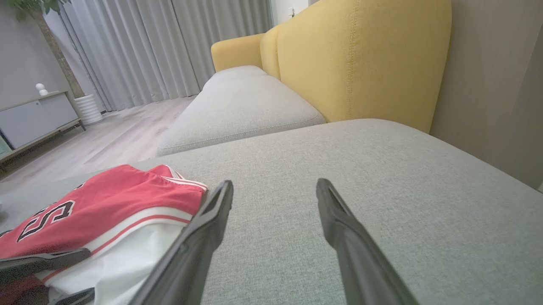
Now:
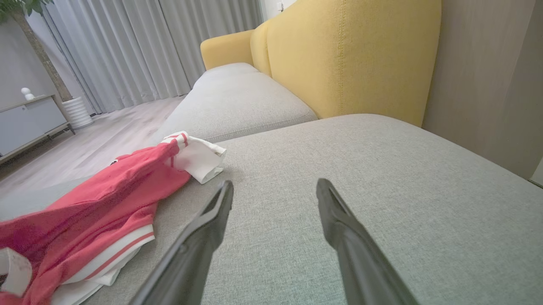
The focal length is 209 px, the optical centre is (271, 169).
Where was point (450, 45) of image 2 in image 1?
[459, 54]
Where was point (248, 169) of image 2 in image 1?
[259, 167]
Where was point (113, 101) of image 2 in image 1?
[124, 99]
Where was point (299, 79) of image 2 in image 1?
[308, 83]
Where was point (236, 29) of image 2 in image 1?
[247, 31]
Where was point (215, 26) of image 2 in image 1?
[226, 29]
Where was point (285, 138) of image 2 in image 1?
[295, 140]
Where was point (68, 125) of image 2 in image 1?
[80, 121]
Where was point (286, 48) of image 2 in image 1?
[297, 53]
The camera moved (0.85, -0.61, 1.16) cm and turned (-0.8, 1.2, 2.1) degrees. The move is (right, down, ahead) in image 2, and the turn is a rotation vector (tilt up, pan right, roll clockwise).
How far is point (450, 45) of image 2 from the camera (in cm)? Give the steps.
Same point in image 1: (459, 54)
Lens distortion: too large to triangulate
Depth by eye ≈ 51.1 cm
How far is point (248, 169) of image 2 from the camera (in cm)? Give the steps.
Same point in image 1: (259, 167)
Lens distortion: small
With the camera's turn undone = (259, 167) rotated by (0.8, -1.2, -2.1) degrees = (254, 165)
Parallax in x = 254 - 248 = 6 px, too small to triangulate
Depth by eye ≈ 31.6 cm
